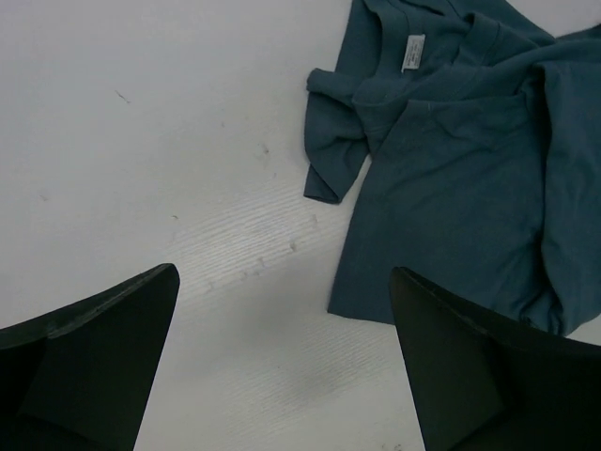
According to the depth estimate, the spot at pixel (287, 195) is 0.314 m from the camera.
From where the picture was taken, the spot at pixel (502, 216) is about 0.297 m away.
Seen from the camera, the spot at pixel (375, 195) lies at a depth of 0.310 m.
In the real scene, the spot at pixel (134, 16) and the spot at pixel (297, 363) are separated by 0.333 m, point to point.
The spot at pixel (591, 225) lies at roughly 0.279 m from the camera.
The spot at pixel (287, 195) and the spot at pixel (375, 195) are 0.074 m apart.
